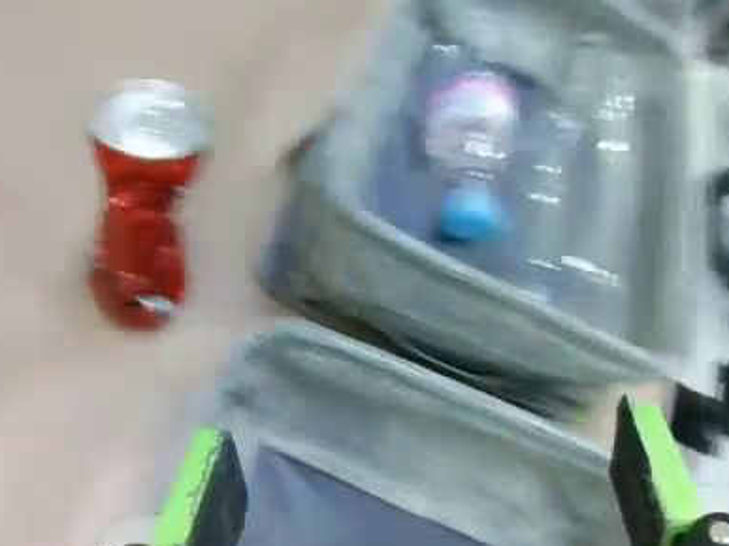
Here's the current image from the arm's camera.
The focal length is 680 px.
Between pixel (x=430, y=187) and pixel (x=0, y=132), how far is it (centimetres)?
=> approximately 27.1 centimetres
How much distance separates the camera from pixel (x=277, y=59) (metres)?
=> approximately 0.451 metres
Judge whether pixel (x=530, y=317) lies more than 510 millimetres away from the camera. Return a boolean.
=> false
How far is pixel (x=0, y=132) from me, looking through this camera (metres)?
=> approximately 0.367 metres
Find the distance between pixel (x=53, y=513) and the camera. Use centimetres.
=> approximately 29.6 centimetres
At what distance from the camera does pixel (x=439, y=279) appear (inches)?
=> approximately 11.8 inches
